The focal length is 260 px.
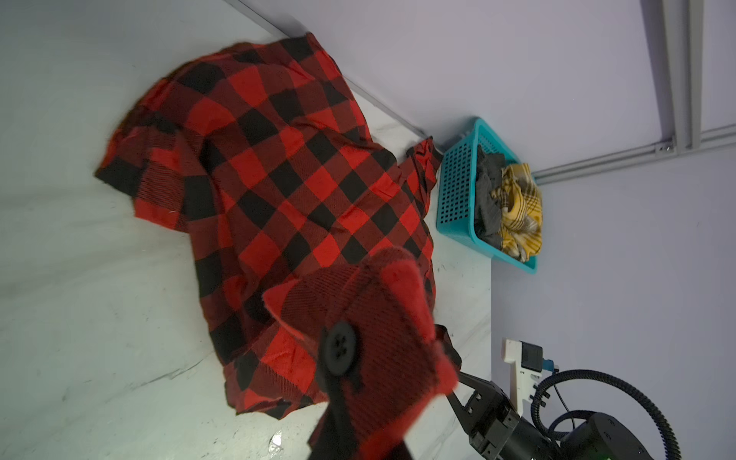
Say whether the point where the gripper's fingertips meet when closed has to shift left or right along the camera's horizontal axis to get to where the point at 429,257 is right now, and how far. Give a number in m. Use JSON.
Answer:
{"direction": "right", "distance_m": 0.133}

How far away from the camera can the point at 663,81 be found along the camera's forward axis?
0.44 m

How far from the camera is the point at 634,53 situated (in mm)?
393

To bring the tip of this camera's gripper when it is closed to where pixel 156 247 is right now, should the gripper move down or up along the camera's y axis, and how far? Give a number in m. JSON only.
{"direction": "up", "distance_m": 0.030}

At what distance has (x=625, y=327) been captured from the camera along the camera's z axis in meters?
0.57

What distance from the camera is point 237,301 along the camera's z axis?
30.0 cm

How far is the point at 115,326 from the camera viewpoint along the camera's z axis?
25.1 cm

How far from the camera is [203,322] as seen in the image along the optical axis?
296 millimetres

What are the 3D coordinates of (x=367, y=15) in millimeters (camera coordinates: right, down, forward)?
(6, -293, 382)

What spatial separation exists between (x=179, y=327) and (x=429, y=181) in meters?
0.50

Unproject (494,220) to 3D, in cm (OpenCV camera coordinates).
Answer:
(29.0, -1.2, 57.2)

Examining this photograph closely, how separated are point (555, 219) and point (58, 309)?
0.94 meters

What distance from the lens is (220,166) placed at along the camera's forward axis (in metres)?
0.30

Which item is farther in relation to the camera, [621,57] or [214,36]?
[621,57]

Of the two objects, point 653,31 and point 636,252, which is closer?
point 653,31

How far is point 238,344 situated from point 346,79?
438 mm

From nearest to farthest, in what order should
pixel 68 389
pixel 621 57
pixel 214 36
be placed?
pixel 68 389 → pixel 214 36 → pixel 621 57

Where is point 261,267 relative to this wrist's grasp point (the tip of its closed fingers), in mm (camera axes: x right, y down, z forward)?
(-121, -5, 216)

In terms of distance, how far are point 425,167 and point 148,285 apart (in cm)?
50.4

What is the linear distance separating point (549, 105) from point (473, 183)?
0.676 ft

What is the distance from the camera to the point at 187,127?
28.5cm

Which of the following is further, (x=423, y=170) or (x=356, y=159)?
(x=423, y=170)

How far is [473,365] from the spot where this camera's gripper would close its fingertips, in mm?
674

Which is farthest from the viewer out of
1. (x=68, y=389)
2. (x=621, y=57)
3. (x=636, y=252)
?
(x=636, y=252)

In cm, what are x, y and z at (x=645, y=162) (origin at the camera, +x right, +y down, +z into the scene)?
(65.7, -13.9, 59.9)

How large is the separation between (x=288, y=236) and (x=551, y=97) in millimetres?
540

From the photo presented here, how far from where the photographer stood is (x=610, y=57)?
1.325ft
